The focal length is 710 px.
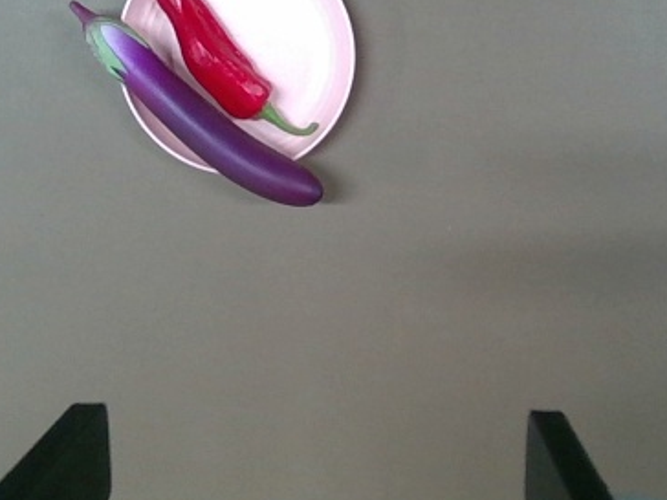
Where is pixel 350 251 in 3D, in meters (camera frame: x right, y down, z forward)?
(0.016, 0.001, 0.637)

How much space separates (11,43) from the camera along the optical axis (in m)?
0.611

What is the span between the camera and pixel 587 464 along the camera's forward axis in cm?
12.9

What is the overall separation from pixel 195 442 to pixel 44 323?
7.03 inches

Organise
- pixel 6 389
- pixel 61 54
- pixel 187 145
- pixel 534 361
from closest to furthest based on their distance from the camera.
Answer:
pixel 187 145 → pixel 61 54 → pixel 534 361 → pixel 6 389

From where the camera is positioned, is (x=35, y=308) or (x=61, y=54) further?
(x=35, y=308)

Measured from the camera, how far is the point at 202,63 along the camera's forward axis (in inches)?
22.16

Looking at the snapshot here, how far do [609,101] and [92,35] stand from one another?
0.427 m

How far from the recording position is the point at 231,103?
0.575 m

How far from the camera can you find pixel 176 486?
2.319 ft

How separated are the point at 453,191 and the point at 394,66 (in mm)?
119

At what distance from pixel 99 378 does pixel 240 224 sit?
0.202 metres

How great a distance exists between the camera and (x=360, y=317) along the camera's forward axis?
65.2 centimetres

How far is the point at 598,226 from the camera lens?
24.23 inches

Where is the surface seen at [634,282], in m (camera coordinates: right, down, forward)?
(0.269, 0.029, 0.626)

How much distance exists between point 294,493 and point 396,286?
0.745 ft

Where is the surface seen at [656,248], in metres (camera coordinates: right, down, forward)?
(0.286, -0.002, 0.617)

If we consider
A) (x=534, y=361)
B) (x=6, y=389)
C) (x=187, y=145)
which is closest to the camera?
(x=187, y=145)

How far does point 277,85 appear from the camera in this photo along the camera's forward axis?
1.969 ft

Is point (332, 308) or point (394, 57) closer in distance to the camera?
point (394, 57)

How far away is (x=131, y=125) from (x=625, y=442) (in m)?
0.535

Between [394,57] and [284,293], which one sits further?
[284,293]

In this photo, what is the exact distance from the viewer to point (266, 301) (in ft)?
2.147
